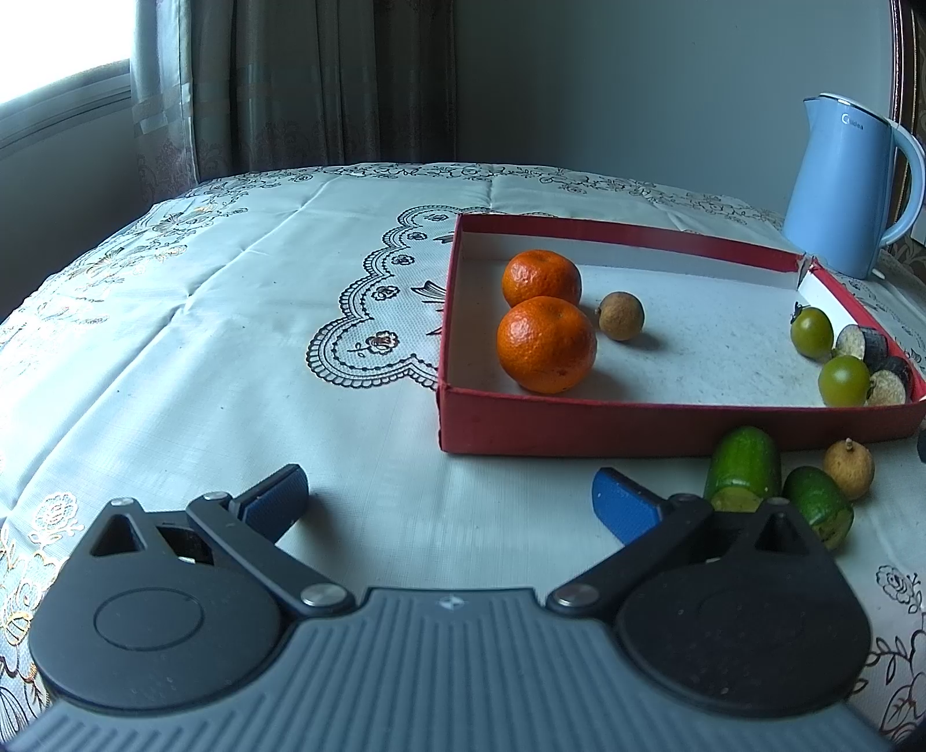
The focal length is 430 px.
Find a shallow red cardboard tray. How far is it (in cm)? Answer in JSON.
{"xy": [637, 420], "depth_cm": 14.6}
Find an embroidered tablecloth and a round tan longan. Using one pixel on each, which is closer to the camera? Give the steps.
Embroidered tablecloth: pixel (232, 324), depth ≈ 24.1 cm
Round tan longan: pixel (621, 316), depth ≈ 21.5 cm
Comparison: 21.5 < 24.1
Answer: round tan longan
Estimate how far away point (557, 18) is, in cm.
87.4
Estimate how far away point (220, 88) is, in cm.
56.2
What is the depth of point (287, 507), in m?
0.123
